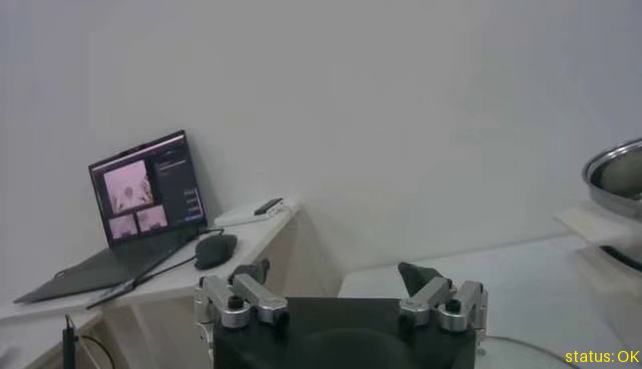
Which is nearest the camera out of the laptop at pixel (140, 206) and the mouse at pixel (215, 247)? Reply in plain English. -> The mouse is the nearer one.
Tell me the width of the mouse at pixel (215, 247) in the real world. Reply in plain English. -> It's about 6.6 cm across.
